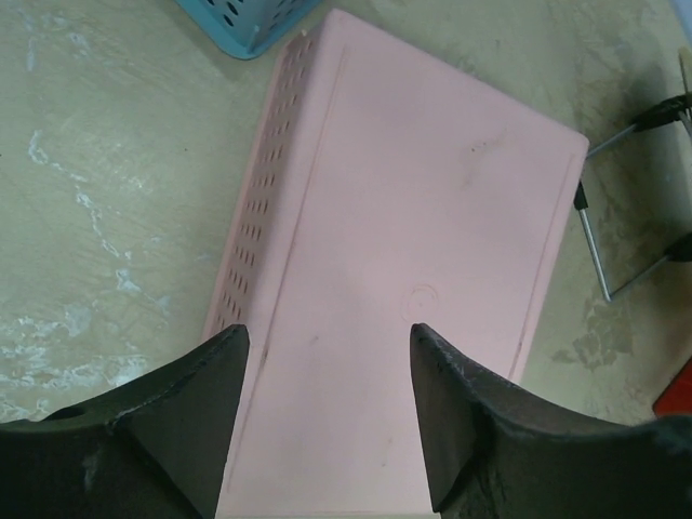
1. How far is the point at <412, 218> from the point at <424, 336>? Give it in m. Number only.
0.11
2. The point at <623, 413> and the point at <412, 218>: which one is nearer to the camera?
point at <412, 218>
3. Which is nearest the camera out of the point at <424, 336> and the point at <280, 347>?
point at <424, 336>
